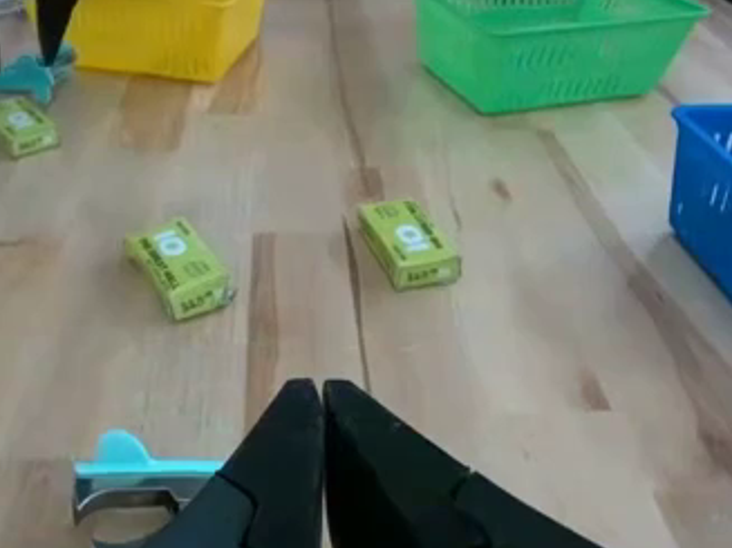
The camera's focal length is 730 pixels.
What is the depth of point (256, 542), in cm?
6.2
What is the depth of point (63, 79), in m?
0.49
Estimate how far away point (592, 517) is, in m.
0.22
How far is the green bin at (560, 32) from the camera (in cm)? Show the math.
Real size ≈ 16.4 cm
Edge pixels: (420, 49), (698, 20)
Size in pixels = √((698 - 420)² + (49 - 20)²) = 280 px
Depth = focal length × real size / size in pixels = 730 × 16.4 / 280 = 42.8 cm
